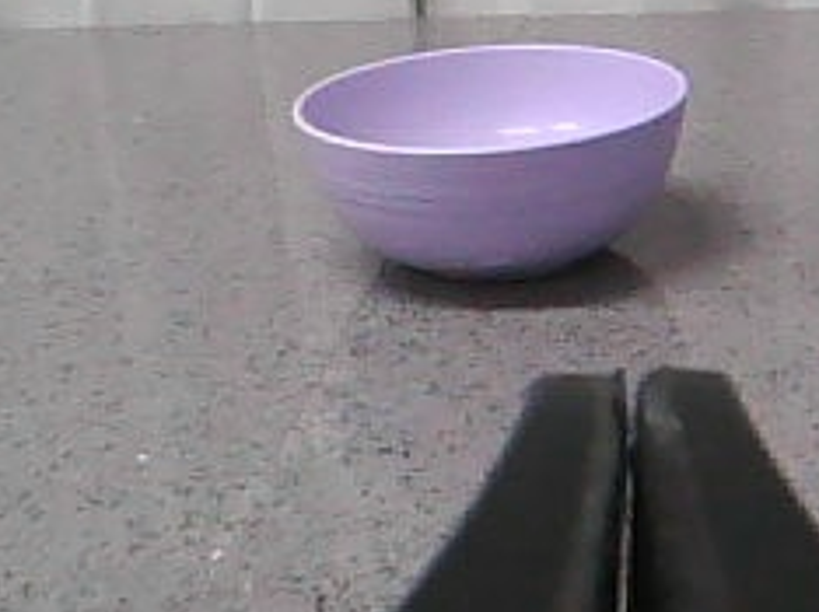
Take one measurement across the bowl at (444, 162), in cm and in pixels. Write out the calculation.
True size ≈ 11.6 cm
Endpoints: (309, 162), (670, 162)
Apparent size = 670 − 309 = 361 px
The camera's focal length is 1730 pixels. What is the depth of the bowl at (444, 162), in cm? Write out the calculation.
Depth = focal length × true size / apparent size = 1730 × 11.6 / 361 = 55.6 cm
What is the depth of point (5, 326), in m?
0.560
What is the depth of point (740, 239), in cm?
60.4
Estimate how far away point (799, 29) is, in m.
0.910
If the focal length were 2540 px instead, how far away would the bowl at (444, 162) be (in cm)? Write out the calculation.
Depth = focal length × true size / apparent size = 2540 × 11.6 / 361 = 81.6 cm
